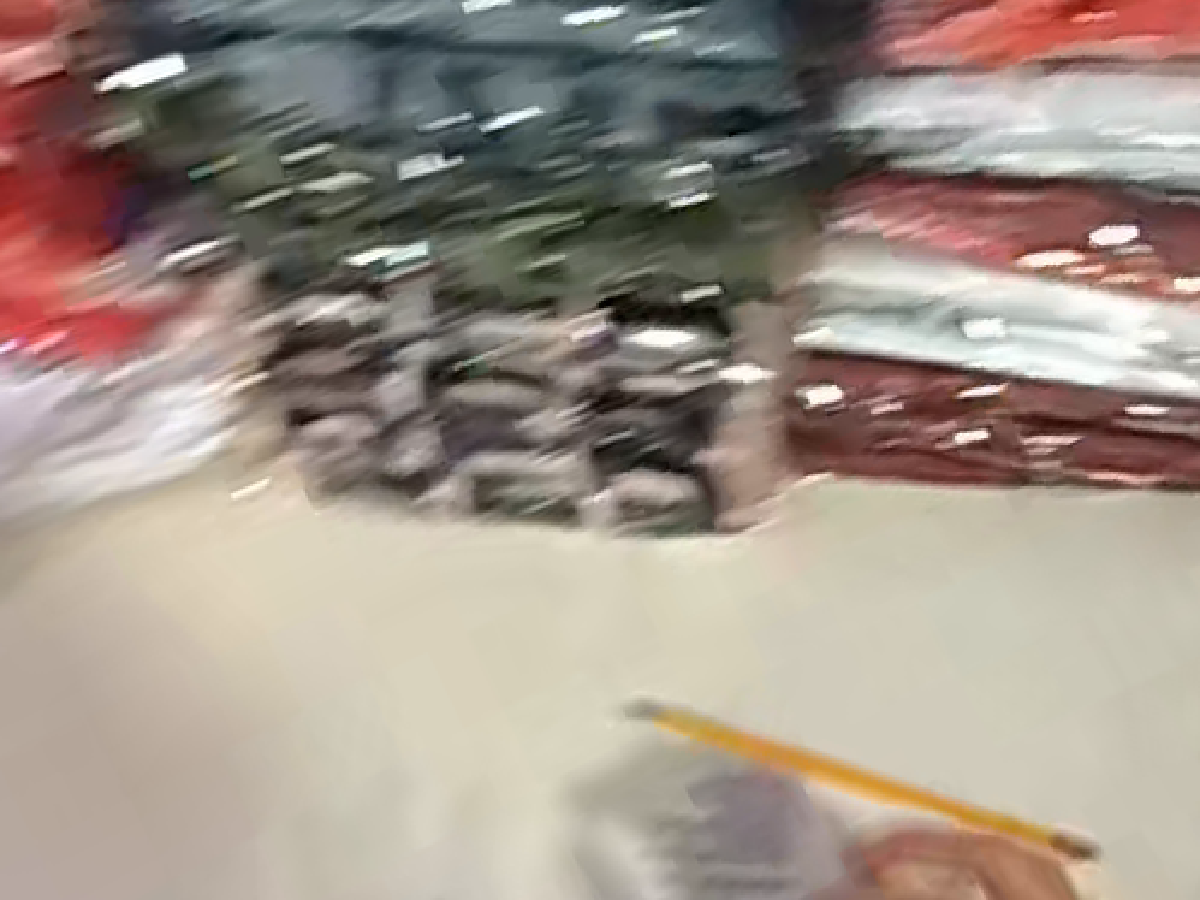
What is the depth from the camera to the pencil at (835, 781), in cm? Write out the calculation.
Edge pixels: (625, 707), (1097, 857)
Physical size parallel to the image plane ≈ 19.3 cm
Apparent size = √((1097 − 625)² + (857 − 707)²) = 495 px
Focal length ≈ 1560 px
Distance from the camera = focal length × physical size / apparent size = 1560 × 19.3 / 495 = 60.8 cm
